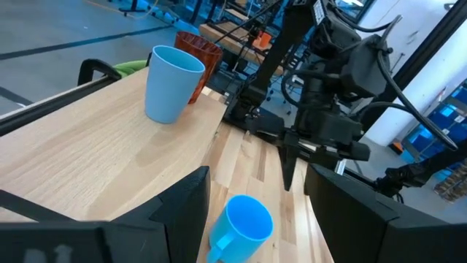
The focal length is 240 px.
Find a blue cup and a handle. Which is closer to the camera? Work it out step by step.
Blue cup: pixel (176, 68), depth ≈ 32.2 cm
Handle: pixel (226, 239), depth ≈ 35.4 cm
Depths: 32.2 < 35.4
Closer: blue cup
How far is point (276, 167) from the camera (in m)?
0.726
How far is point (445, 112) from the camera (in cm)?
480.2
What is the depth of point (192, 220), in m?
0.078
